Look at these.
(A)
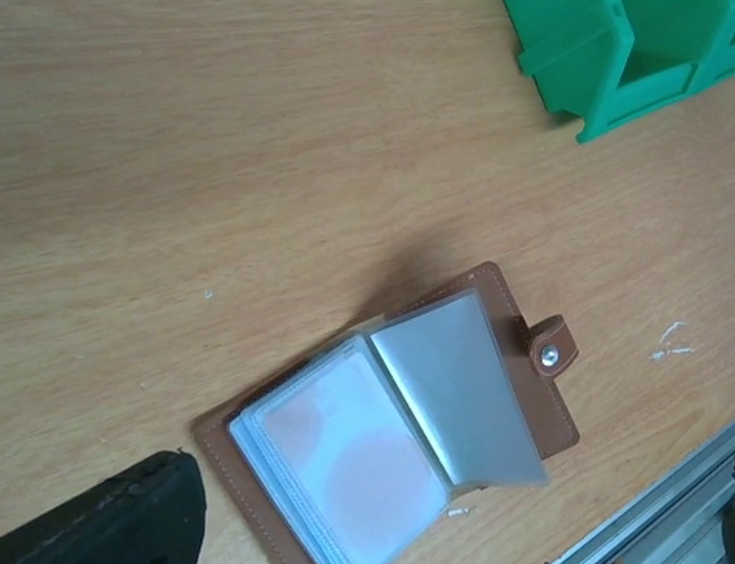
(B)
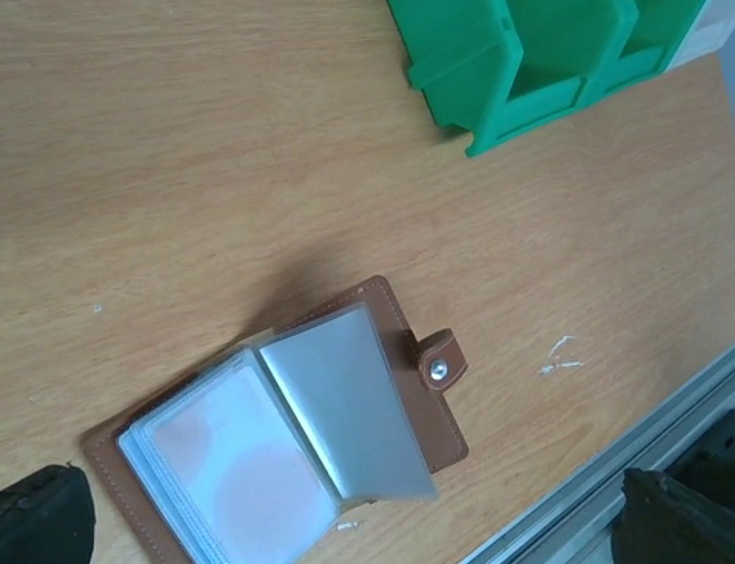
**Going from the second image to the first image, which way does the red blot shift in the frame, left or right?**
right

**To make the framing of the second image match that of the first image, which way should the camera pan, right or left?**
left

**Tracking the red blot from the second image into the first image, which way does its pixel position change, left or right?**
right

